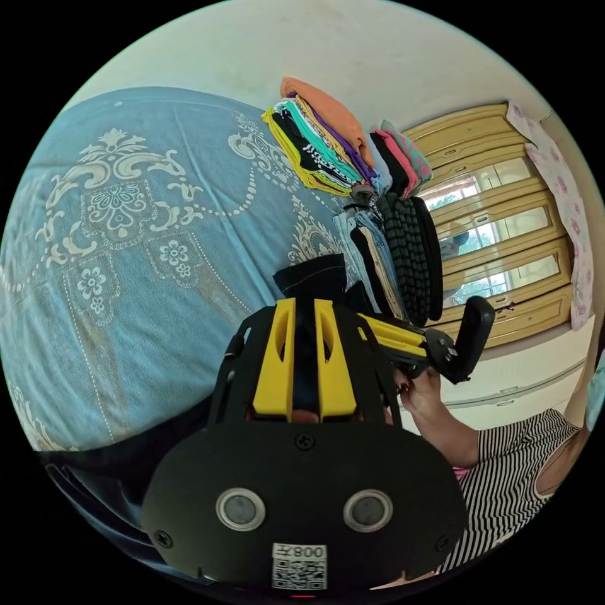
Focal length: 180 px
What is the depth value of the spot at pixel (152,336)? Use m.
Its depth is about 0.165 metres.
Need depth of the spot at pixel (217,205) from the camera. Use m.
Somewhere near 0.268 metres.
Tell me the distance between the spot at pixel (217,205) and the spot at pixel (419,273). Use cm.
Roughly 57.1 centimetres in a straight line.
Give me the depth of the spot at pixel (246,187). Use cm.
32.4 centimetres.
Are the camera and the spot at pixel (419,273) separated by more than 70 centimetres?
No
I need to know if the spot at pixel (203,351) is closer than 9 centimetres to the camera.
No
